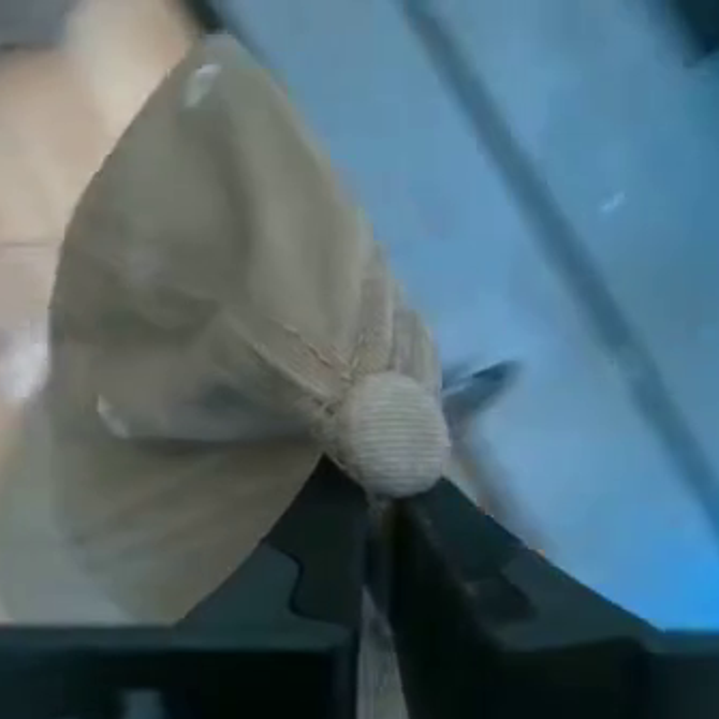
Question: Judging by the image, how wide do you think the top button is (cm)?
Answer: 1.5 centimeters

